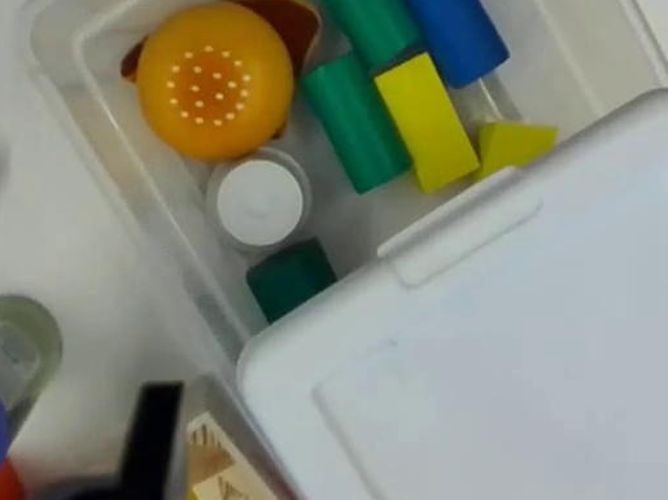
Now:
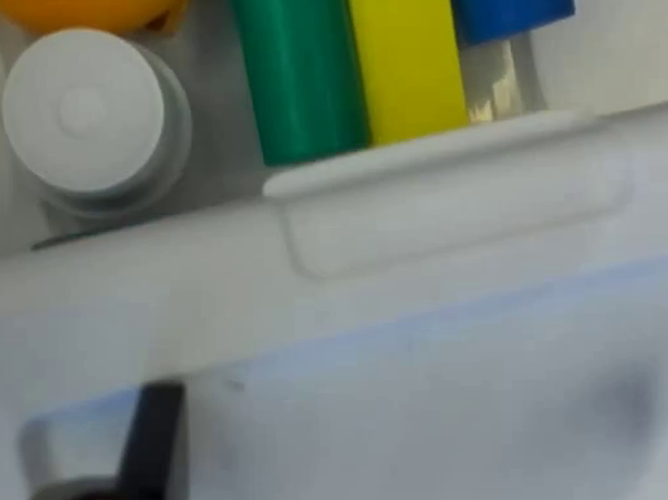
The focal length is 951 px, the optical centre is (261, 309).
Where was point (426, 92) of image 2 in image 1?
[437, 126]
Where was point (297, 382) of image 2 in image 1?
[409, 312]
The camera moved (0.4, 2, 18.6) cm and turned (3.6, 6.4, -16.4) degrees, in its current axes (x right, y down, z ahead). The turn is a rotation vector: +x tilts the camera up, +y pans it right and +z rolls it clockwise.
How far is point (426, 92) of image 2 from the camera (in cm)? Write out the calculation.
Same point in image 1: (437, 126)
Lens distortion: small
Without the rotation = (437, 126) rotated by (-3.6, -6.4, 16.4) degrees = (364, 230)
Parallax in y = 230 - 92 = 138 px
Pixels from centre = 230 - 309 = -79 px
Depth = (focal length · move down - pixels from centre · move ahead) / parallax = (951 · 2 - (-79) · 18.6) / 138 = (1902 - (-1469.4)) / 138 = 3371.4 / 138 = 24.4 cm
